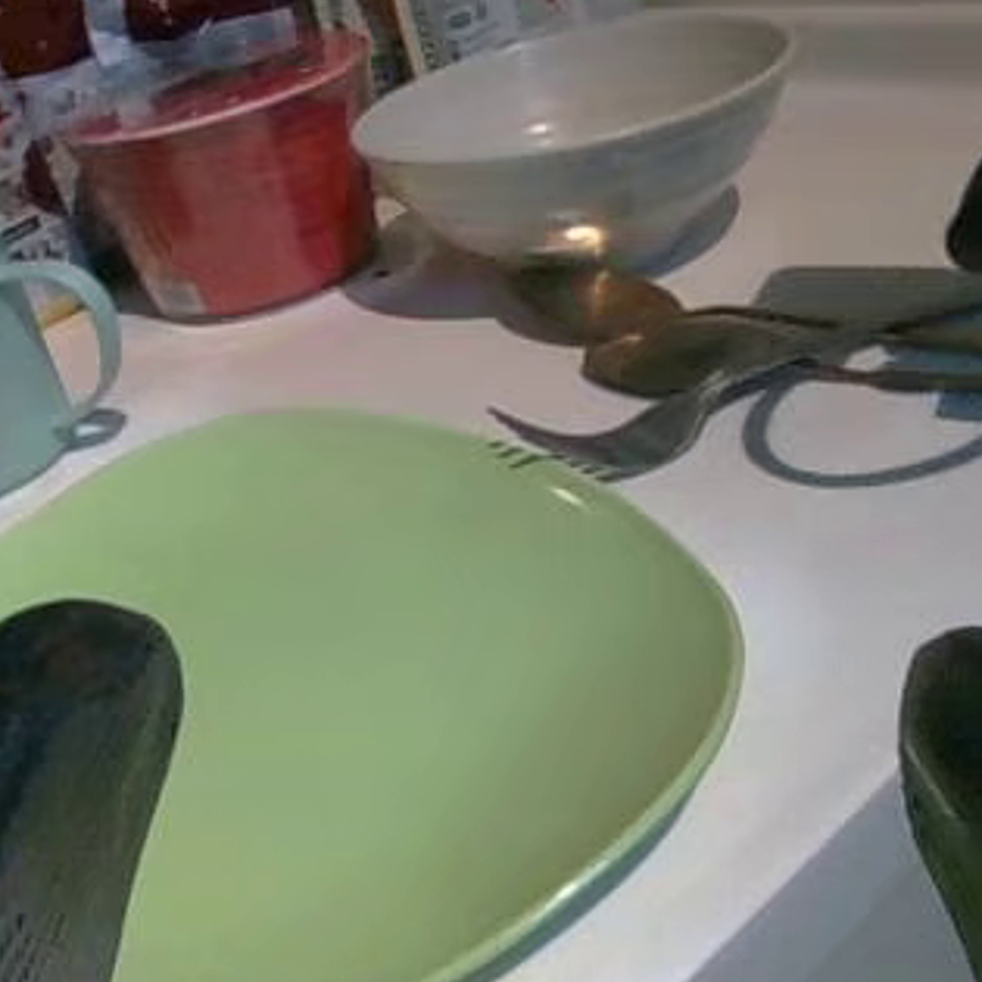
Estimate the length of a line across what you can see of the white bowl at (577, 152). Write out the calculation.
Real size ~ 12.8 cm
Endpoints: (395, 196), (774, 106)
Apparent size = sqrt((774 - 395)**2 + (196 - 106)**2) = 390 px
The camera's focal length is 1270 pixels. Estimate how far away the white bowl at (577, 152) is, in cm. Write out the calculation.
Distance = focal length * real size / apparent size = 1270 * 12.8 / 390 = 41.7 cm
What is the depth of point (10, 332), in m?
0.408
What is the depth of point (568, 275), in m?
0.430
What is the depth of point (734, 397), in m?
0.366
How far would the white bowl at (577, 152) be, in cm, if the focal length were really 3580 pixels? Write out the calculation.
Distance = focal length * real size / apparent size = 3580 * 12.8 / 390 = 117.5 cm
